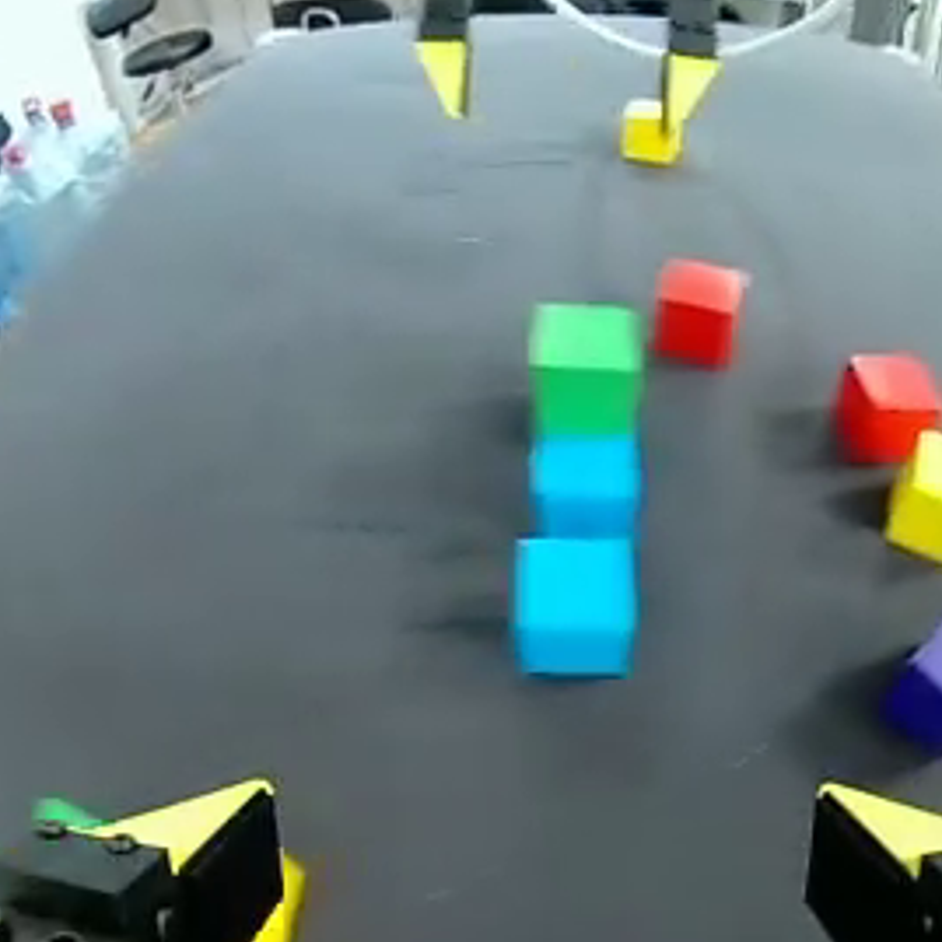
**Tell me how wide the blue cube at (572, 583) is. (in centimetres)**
3.3 cm

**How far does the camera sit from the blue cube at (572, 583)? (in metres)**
0.206 m

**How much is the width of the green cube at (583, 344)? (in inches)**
1.3 in

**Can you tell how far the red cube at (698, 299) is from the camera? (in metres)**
0.280 m

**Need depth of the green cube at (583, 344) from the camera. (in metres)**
0.218 m

